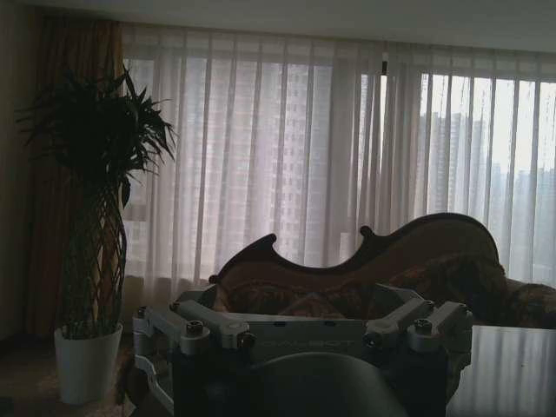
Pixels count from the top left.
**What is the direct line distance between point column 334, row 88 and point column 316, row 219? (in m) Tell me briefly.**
As the crow flies, point column 334, row 88 to point column 316, row 219 is 1.00 m.

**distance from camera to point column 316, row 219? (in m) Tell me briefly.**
The camera sees point column 316, row 219 at a depth of 2.58 m.

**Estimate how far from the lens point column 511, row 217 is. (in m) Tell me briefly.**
Point column 511, row 217 lies at roughly 2.63 m from the camera.

